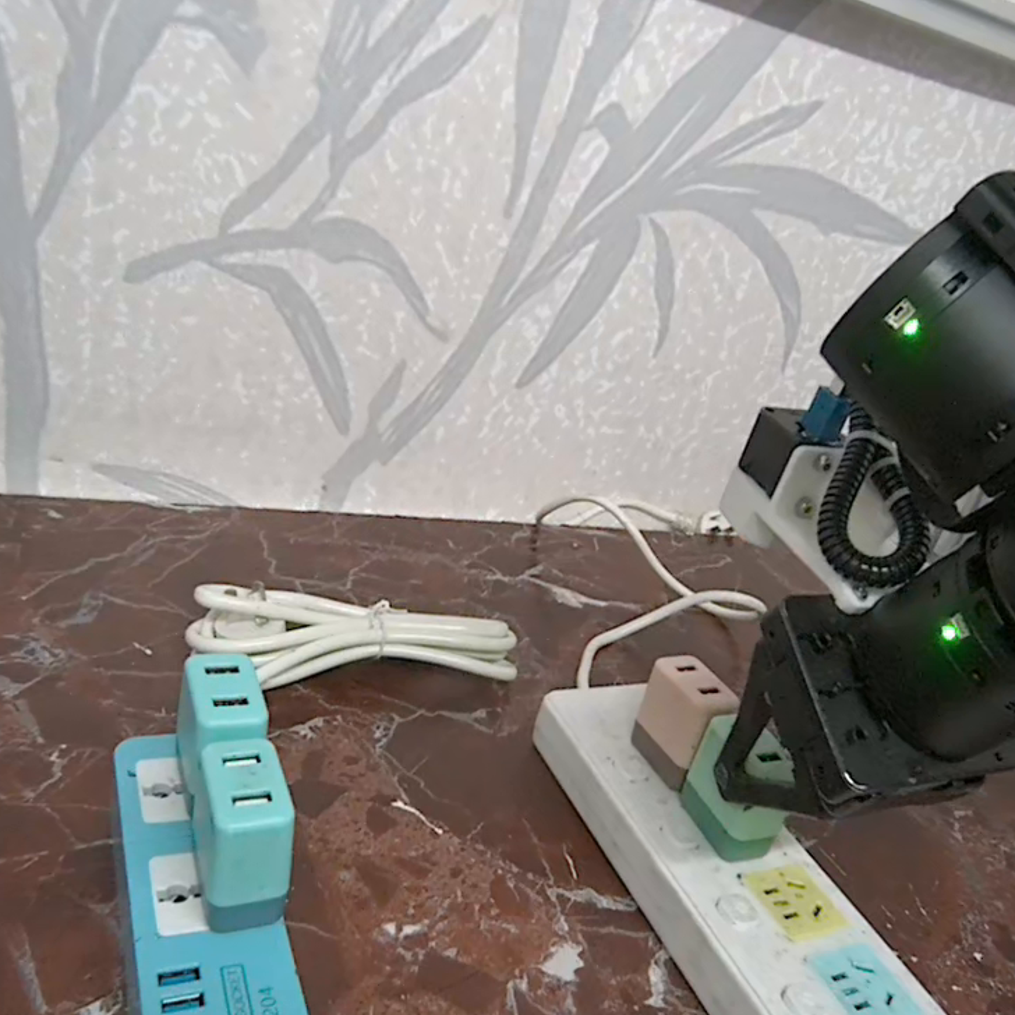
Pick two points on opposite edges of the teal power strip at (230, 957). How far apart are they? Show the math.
Actual size ≈ 5.1 cm
Edges: (126, 966), (290, 952)
Size in the image = √((290 - 126)² + (966 - 952)²) = 165 px
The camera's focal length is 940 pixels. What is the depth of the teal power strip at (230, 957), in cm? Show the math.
Distance = focal length · actual size / size in the image = 940 · 5.1 / 165 = 29.1 cm
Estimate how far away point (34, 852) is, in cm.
36.5
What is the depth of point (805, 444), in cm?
35.8
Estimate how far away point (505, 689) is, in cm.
53.2
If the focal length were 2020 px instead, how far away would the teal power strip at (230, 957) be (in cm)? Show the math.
Distance = focal length · actual size / size in the image = 2020 · 5.1 / 165 = 62.4 cm
